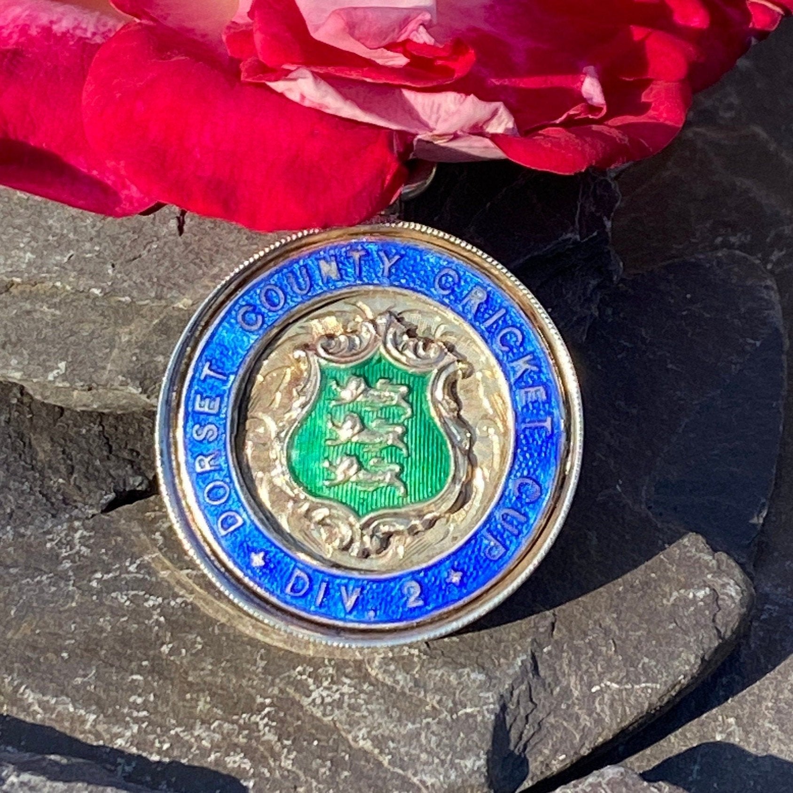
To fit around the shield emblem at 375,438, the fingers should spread 1.5 centimeters.
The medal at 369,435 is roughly 3.3 centimeters across.
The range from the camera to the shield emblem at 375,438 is 12.6 centimeters.
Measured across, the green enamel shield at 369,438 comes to 1.2 centimeters.
